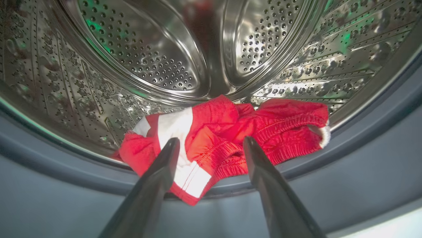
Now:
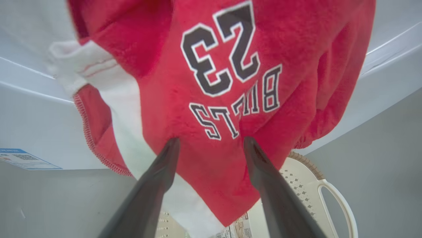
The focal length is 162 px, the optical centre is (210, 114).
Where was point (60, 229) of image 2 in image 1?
out of view
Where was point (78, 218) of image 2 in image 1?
out of view
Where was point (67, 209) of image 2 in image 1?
out of view
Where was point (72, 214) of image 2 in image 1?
out of view
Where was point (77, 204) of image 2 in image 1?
out of view
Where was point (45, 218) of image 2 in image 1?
out of view
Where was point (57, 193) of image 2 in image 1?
out of view
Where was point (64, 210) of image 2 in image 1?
out of view
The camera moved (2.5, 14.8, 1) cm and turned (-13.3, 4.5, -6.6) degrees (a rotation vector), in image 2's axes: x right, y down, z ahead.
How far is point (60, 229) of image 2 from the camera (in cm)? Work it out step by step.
Match in image 1: out of view, so can't triangulate
Depth ≈ 30.6 cm
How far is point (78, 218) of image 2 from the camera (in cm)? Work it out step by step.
Match in image 1: out of view, so can't triangulate
Depth ≈ 32.3 cm
